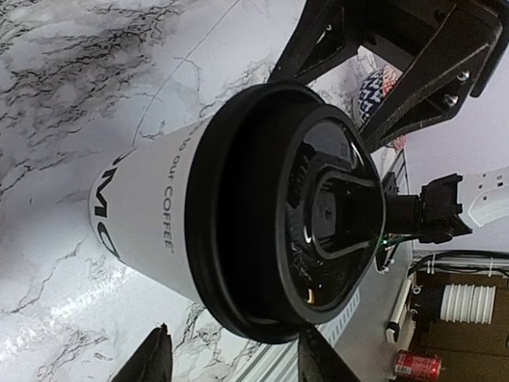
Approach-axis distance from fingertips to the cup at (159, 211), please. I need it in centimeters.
Looking down the gripper's axis, the fingertips are behind the cup at (159, 211) by 1.8 centimeters.
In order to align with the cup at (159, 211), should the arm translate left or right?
Relative to the gripper, the cup at (159, 211) is on the left.
